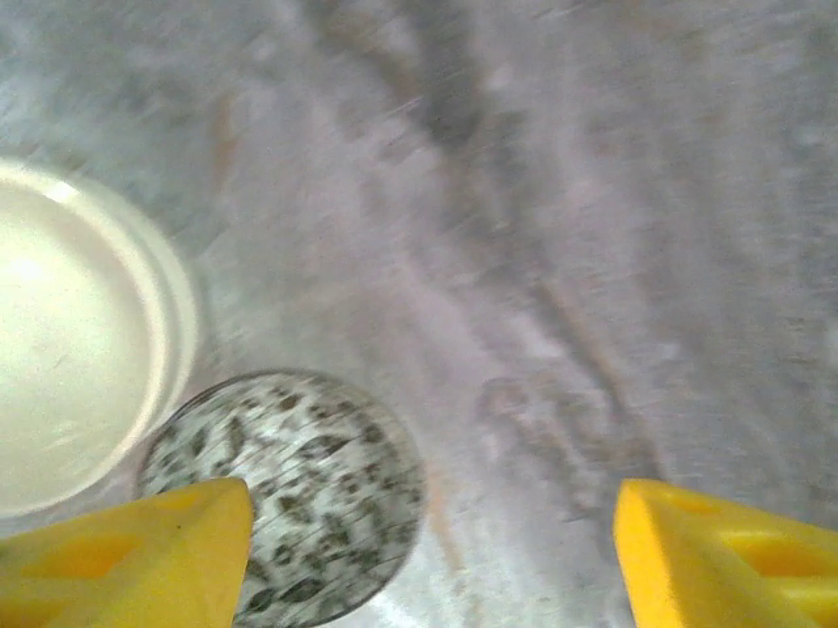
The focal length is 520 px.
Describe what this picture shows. Two yellow gripper fingers reach over a grey, marbled surface with a round cream dish and a round, dark-speckled object on the left.
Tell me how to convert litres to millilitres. Multiply the number of litres by 1000 to get millilitres.
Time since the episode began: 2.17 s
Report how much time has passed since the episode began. 2.17 s
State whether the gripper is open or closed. It is open.
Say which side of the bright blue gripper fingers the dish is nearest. The fingers are yellow, not blue; the left one.
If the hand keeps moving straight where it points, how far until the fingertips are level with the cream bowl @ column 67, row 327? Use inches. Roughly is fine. 5in
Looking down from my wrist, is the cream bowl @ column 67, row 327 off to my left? Yep
